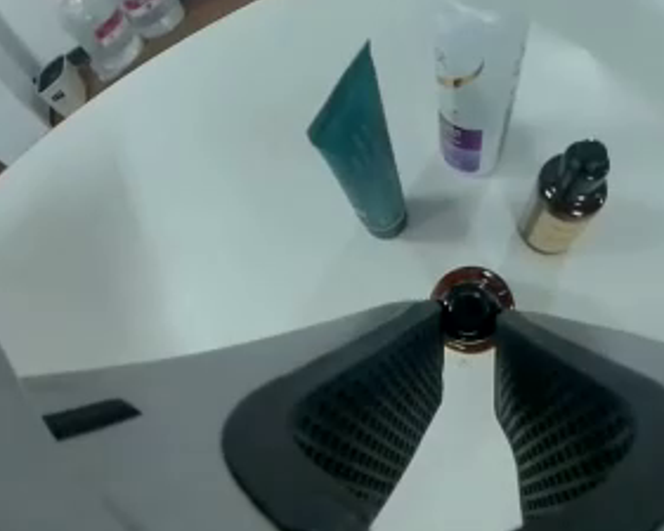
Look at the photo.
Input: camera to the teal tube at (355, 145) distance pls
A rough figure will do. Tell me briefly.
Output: Estimated at 0.12 meters.
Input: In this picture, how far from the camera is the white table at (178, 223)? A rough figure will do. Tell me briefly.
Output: 0.24 meters, roughly.
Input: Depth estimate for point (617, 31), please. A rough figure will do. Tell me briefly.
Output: Close to 0.18 meters.
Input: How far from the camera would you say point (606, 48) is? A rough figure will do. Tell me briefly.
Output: 0.18 meters or so.
